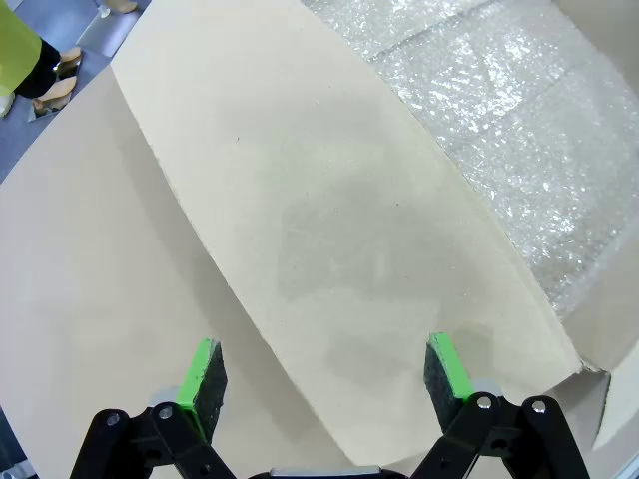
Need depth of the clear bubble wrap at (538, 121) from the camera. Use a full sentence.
The distance between the lens and the clear bubble wrap at (538, 121) is 0.224 metres.
